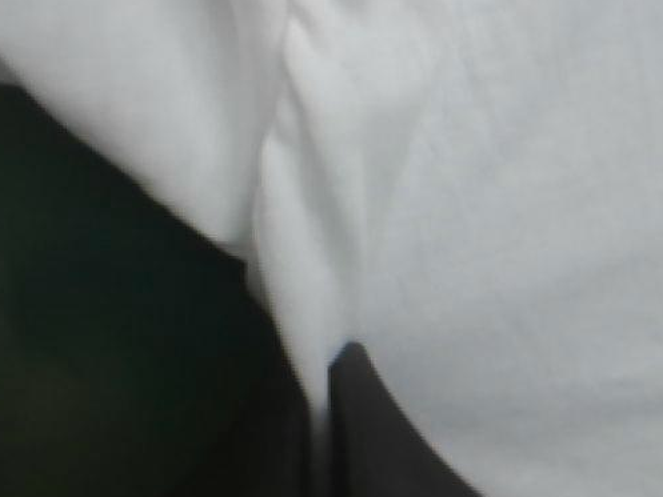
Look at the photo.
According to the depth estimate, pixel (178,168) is 11.2 cm from the camera.
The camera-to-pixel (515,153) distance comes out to 12.8 cm.
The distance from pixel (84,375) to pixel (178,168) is 4.3 cm.
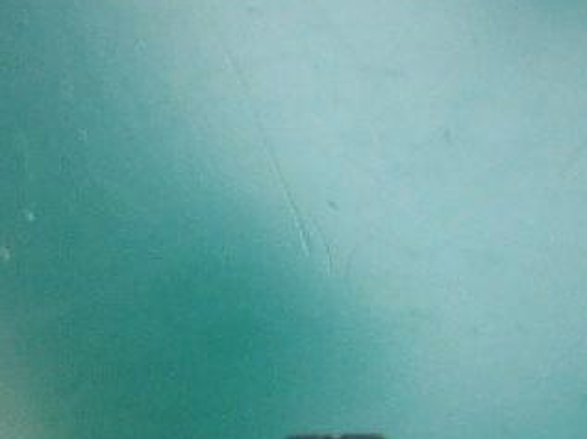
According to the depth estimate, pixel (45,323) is 27.8 cm from the camera.
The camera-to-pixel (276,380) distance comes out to 28.1 cm.
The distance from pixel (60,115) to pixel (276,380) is 10.3 cm.
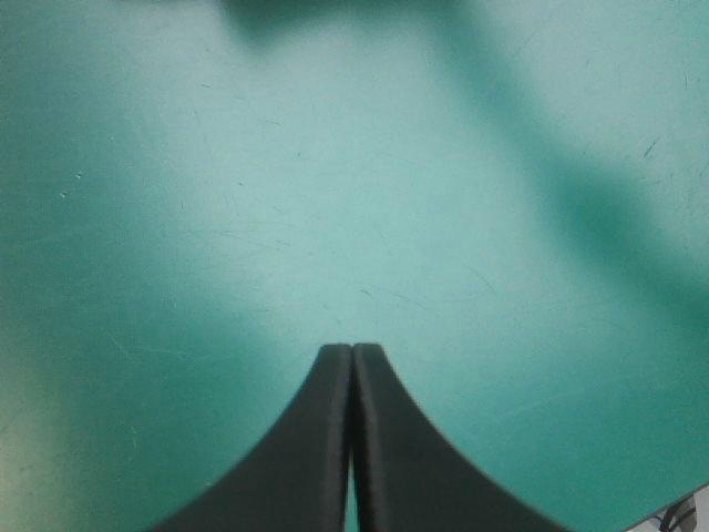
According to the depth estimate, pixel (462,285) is 35.6 cm from the camera.
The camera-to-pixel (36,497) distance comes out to 28.6 cm.
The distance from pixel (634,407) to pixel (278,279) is 25.1 cm.
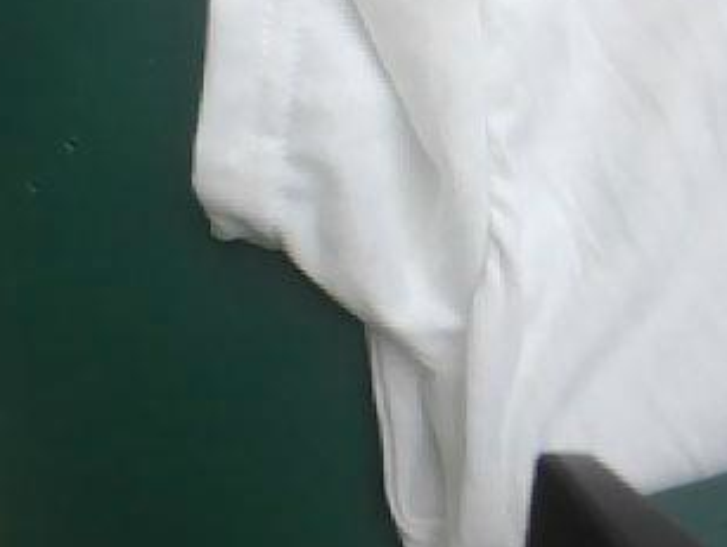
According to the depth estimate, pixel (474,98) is 28.1 cm from the camera.
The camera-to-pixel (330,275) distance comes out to 27.5 cm.
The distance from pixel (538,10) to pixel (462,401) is 9.3 cm.
